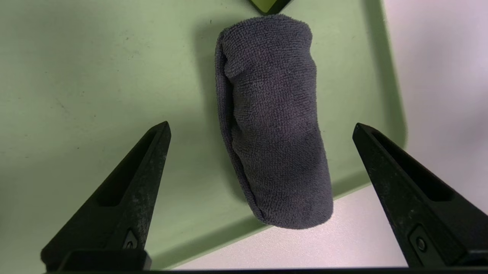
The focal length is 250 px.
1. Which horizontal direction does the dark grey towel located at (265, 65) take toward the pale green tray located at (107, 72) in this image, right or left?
left
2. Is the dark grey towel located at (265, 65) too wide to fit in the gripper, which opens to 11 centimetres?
no
